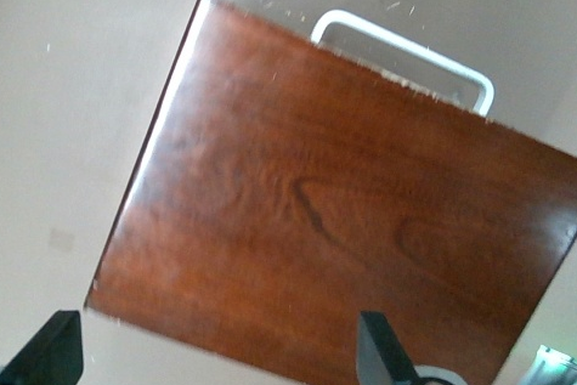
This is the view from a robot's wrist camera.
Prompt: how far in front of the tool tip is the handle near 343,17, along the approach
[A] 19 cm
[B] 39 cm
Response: B

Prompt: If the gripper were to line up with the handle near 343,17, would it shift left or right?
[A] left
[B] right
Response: B

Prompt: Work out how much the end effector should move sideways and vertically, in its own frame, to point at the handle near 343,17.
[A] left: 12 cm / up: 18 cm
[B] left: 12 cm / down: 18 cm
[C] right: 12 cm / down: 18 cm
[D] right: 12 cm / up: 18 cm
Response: D

